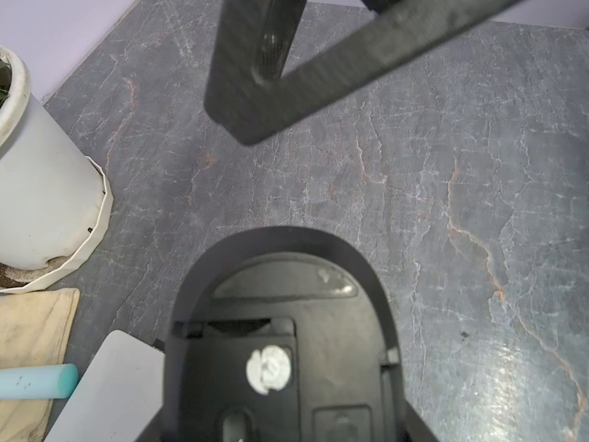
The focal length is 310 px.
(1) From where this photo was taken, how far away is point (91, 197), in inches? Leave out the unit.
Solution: 12.7
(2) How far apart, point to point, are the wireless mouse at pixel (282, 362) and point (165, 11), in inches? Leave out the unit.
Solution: 25.0
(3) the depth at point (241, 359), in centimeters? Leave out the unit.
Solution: 6.8
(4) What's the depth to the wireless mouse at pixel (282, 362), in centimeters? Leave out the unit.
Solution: 6.9
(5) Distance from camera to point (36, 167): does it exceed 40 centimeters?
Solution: No
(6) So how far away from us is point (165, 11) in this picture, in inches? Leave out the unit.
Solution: 21.4
